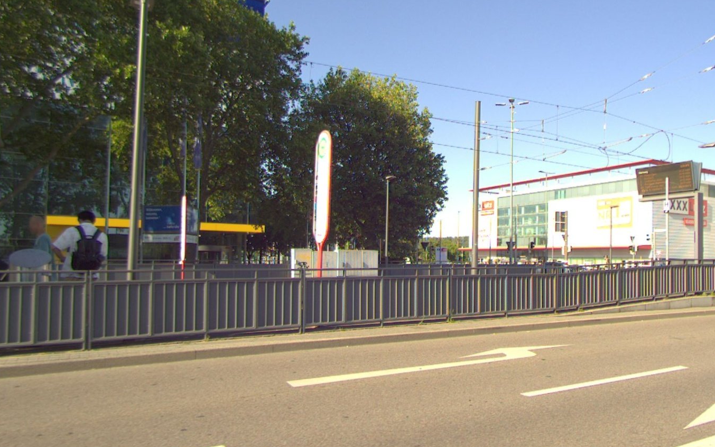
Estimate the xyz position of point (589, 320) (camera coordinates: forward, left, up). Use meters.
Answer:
(10.25, -4.73, -1.89)

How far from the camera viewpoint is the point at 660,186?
14528mm

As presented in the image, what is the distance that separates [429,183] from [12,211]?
121 feet

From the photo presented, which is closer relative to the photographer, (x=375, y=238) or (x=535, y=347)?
(x=535, y=347)

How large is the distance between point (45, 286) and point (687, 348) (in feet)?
29.0

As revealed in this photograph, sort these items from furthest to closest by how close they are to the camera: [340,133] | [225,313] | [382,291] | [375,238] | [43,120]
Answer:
[340,133] > [375,238] > [43,120] > [382,291] > [225,313]

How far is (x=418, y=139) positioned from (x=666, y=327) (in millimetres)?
34745

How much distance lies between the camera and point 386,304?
879cm

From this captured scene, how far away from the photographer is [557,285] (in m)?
10.8

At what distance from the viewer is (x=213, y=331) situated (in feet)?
24.9

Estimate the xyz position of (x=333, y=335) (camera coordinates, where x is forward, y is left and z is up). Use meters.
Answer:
(7.68, 0.35, -1.59)

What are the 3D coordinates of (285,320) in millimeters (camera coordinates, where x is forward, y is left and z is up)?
(7865, 1076, -1410)

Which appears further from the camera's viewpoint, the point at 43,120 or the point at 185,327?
the point at 43,120

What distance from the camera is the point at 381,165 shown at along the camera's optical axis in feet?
136

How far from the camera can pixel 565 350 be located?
7.42 m

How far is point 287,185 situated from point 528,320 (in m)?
27.5

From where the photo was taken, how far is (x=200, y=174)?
38112mm

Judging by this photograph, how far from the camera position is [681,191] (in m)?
13.9

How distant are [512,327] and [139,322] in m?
6.13

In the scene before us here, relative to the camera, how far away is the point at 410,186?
42.6m

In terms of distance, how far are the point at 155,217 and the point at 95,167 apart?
5.49 m

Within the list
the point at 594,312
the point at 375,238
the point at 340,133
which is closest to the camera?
the point at 594,312

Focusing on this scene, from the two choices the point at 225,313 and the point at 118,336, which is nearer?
the point at 118,336
